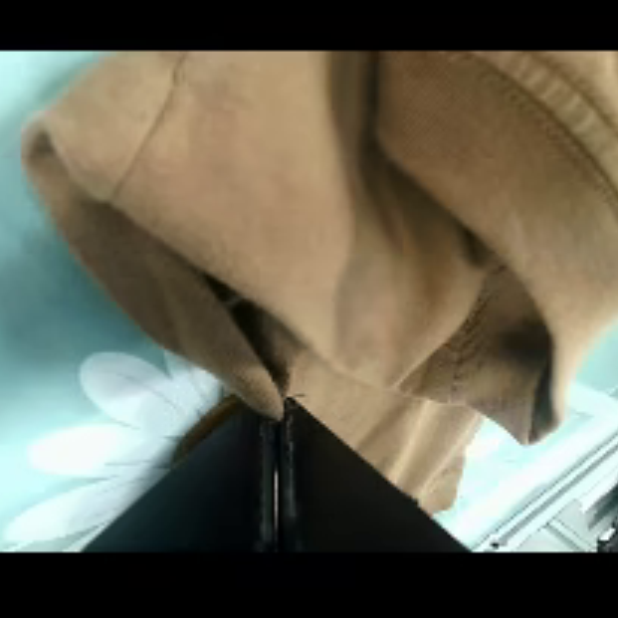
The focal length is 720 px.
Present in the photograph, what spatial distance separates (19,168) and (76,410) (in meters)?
0.057

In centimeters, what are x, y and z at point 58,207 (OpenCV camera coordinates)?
(-4.3, -1.7, 12.2)

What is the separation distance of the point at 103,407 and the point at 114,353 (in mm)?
14

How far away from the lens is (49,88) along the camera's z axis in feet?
0.362

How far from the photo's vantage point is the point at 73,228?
0.412 ft

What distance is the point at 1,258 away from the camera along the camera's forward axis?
0.393 feet

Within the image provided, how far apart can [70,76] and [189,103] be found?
21mm

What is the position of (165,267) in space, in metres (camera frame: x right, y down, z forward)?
(-0.028, -0.008, 0.137)

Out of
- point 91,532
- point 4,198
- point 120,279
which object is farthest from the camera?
point 91,532

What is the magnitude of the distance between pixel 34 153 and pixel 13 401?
0.167 feet

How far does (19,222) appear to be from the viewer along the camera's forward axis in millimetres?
119

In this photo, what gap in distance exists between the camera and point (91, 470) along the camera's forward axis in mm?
162

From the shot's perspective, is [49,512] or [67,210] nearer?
[67,210]

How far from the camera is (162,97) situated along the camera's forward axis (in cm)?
11.8

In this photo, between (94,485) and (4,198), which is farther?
(94,485)

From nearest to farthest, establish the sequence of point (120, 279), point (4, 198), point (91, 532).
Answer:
point (4, 198) < point (120, 279) < point (91, 532)

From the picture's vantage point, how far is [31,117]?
0.362ft

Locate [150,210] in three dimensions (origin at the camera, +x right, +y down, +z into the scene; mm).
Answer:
(-29, -18, 129)

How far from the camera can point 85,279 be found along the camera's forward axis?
0.438ft

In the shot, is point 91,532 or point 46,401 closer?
point 46,401

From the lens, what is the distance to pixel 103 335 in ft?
0.473

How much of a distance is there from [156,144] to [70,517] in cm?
9.2
